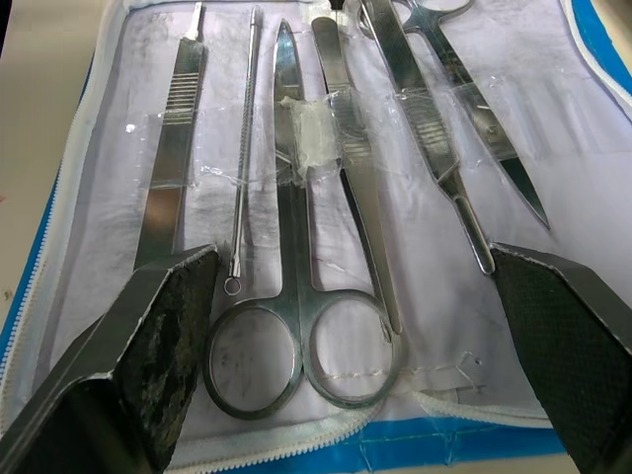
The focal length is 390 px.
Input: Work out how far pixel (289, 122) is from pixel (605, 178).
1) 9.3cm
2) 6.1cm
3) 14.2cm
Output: 1
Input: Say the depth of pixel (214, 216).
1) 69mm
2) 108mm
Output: 2
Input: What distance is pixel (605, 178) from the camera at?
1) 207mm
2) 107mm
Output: 2
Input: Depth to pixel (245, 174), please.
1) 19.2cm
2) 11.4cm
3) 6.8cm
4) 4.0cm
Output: 2
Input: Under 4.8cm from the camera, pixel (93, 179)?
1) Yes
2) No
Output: 2
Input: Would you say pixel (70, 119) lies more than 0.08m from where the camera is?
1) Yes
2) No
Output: 1
